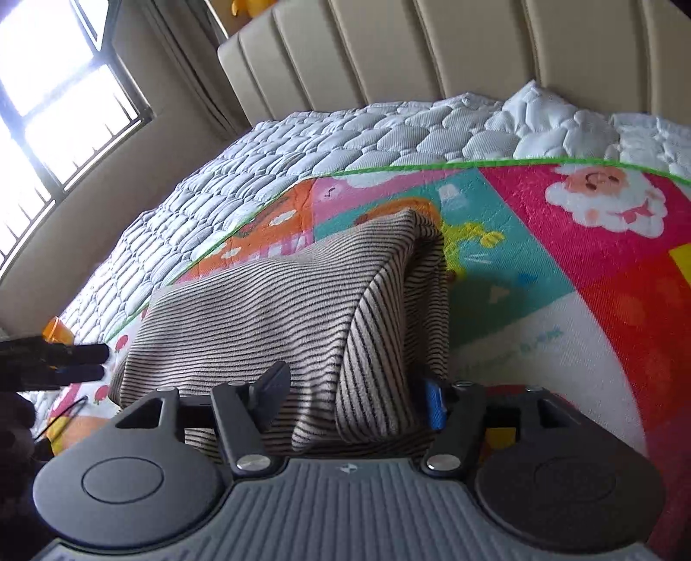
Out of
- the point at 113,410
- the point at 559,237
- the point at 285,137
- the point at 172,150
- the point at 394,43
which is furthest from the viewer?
the point at 172,150

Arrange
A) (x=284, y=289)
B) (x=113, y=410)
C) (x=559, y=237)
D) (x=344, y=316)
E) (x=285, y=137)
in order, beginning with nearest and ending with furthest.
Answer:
1. (x=344, y=316)
2. (x=284, y=289)
3. (x=559, y=237)
4. (x=113, y=410)
5. (x=285, y=137)

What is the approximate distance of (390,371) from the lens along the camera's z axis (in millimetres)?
111

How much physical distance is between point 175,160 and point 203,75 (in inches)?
19.56

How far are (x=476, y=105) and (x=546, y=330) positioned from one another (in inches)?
16.25

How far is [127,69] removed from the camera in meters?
1.073

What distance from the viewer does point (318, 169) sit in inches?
18.51

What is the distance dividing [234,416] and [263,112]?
1004 millimetres

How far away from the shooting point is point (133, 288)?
1.585 ft

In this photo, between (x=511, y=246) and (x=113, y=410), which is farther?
(x=113, y=410)

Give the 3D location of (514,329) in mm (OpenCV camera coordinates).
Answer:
(101, 23, 178)

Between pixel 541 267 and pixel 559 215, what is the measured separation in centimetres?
6.0

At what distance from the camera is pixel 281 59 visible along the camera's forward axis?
64.3 cm

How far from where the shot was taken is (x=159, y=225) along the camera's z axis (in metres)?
0.662

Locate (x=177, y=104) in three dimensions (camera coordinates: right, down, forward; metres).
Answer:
(-0.921, -1.017, 1.342)

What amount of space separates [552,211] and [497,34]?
1.136 ft

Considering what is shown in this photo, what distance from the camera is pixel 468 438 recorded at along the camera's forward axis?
0.064m

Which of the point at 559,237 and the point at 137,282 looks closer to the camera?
the point at 559,237

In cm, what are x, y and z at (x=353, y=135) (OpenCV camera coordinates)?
(0.9, -27.2, 51.0)

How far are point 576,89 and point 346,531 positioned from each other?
0.546 meters

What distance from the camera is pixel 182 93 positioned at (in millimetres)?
1327

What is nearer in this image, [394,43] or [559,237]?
[559,237]

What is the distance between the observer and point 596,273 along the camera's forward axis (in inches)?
6.51
